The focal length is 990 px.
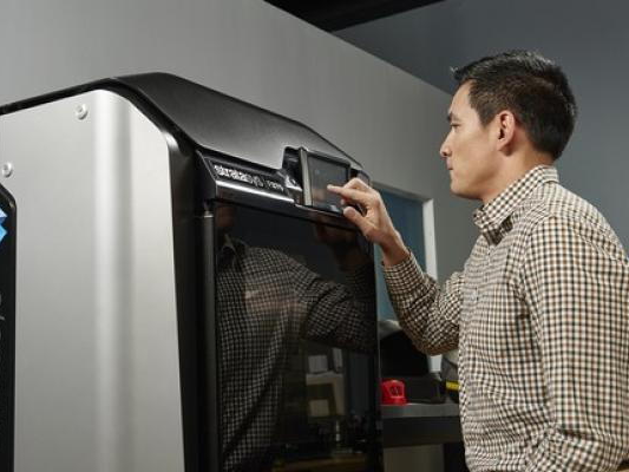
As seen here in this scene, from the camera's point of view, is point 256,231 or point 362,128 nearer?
point 256,231

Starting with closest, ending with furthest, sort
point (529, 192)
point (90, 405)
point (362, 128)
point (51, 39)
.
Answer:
1. point (90, 405)
2. point (529, 192)
3. point (51, 39)
4. point (362, 128)

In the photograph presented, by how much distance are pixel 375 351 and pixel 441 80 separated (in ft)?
10.6

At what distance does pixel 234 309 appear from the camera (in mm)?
1396

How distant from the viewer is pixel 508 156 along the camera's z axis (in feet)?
5.20

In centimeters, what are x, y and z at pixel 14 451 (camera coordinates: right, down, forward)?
(-42, 30, 136)

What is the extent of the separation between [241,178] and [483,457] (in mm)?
531

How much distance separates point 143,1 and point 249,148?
1230mm

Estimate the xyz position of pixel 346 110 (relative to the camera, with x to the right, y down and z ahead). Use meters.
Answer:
(0.11, -0.44, 3.43)

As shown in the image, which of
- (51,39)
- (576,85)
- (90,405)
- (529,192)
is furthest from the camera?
(576,85)

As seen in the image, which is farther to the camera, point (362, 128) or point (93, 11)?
point (362, 128)

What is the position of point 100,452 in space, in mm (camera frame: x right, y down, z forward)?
(-276, 280, 1264)

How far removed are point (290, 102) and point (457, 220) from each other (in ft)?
4.12

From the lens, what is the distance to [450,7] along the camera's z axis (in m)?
4.84

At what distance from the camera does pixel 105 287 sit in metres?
1.29

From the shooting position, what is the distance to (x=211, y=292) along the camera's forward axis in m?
1.35

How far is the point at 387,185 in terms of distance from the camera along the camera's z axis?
144 inches

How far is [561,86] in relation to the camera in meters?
1.60

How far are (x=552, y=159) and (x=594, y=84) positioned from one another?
3.08 metres

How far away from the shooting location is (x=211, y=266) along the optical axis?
1.35m

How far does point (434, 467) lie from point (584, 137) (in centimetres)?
164

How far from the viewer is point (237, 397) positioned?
1383 mm
